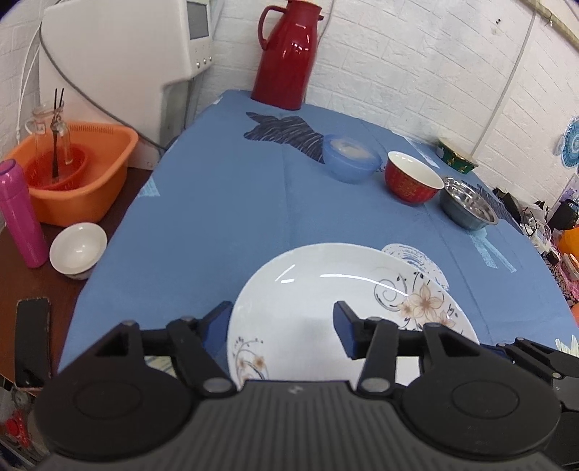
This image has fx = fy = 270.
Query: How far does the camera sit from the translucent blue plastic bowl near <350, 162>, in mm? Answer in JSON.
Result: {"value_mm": 375}
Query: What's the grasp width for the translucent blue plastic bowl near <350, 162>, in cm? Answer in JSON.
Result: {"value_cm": 8.4}
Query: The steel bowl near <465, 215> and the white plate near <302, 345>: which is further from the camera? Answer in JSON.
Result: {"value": "steel bowl"}
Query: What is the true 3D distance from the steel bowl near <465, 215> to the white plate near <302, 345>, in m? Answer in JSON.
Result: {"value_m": 0.386}
